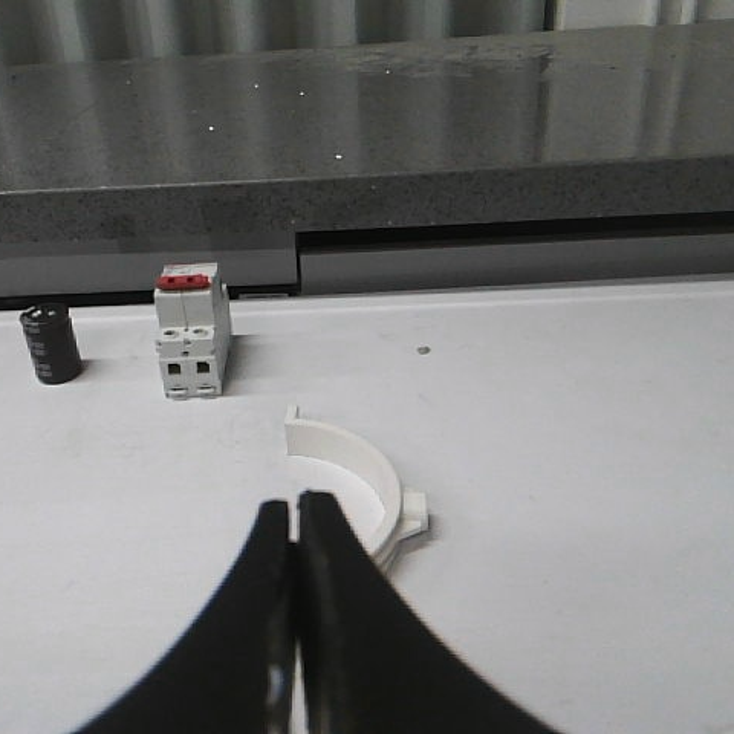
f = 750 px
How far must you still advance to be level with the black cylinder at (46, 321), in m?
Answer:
The black cylinder at (46, 321) is 0.345 m ahead.
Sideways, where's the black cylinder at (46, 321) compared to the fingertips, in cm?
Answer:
That's 15.7 cm to the left.
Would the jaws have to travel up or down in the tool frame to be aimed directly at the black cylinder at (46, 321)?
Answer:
It's down.
